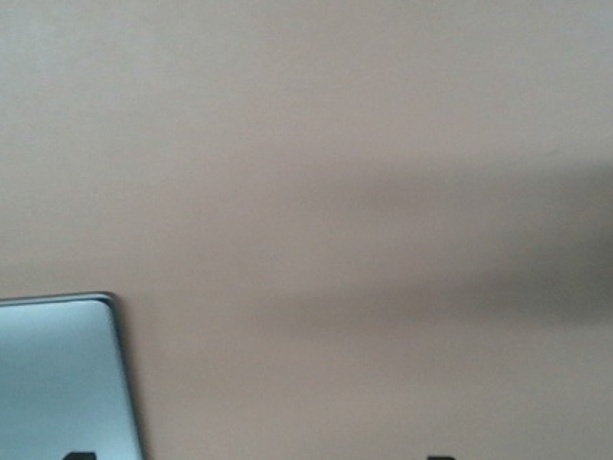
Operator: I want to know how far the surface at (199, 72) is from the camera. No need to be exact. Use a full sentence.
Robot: The depth at the surface at (199, 72) is 15 inches.
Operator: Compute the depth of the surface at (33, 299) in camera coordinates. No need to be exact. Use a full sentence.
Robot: The z-distance from the camera to the surface at (33, 299) is 16 inches.
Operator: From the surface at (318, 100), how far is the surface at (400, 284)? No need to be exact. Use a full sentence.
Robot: The Euclidean distance from the surface at (318, 100) to the surface at (400, 284) measures 6 inches.
